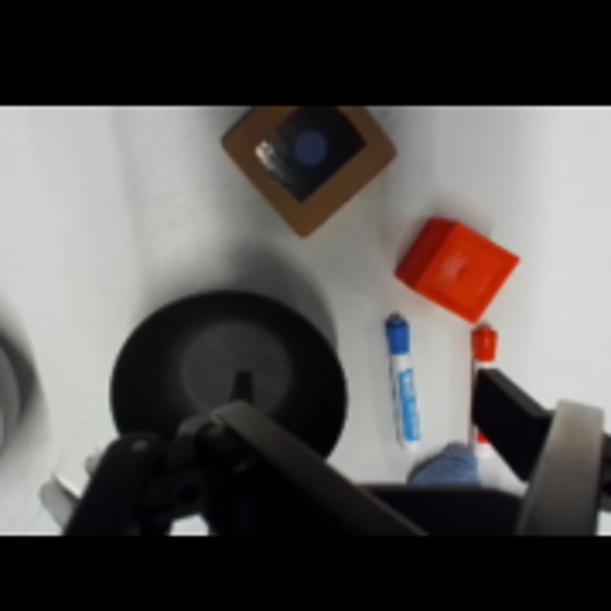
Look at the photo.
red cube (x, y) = (455, 267)
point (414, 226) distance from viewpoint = 337 millimeters
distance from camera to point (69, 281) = 329 millimeters
